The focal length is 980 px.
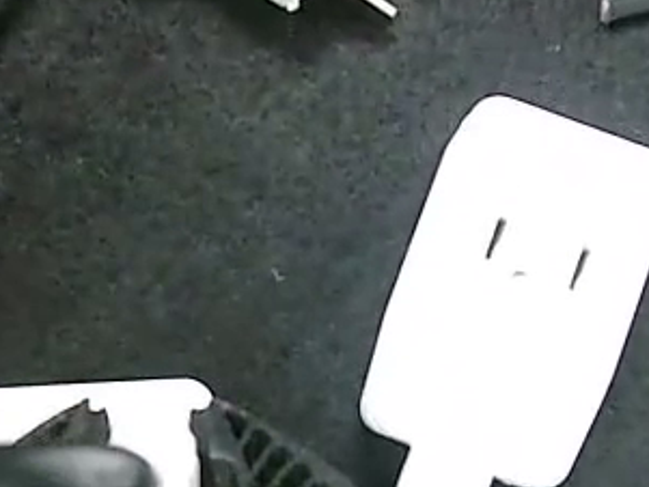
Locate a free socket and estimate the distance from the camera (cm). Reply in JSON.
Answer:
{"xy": [520, 309], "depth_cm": 13.3}

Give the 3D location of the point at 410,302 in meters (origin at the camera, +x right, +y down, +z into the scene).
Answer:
(0.011, 0.008, 0.132)

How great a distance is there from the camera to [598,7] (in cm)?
16.4

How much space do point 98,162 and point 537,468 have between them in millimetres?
78

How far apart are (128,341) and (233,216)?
25mm

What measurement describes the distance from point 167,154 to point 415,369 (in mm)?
51

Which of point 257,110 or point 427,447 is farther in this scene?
point 257,110

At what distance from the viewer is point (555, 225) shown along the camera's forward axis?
5.30 inches

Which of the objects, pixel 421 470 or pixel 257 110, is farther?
pixel 257 110

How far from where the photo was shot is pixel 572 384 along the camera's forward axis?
5.20 inches

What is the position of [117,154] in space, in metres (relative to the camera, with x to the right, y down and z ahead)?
(-0.032, -0.014, 0.149)

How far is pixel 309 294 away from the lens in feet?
0.487

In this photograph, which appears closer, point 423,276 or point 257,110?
point 423,276

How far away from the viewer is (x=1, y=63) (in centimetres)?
15.0

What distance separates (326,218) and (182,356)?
3.1cm

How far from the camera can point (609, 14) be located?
16.3 cm

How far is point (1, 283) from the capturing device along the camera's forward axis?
143 millimetres

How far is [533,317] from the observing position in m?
0.132
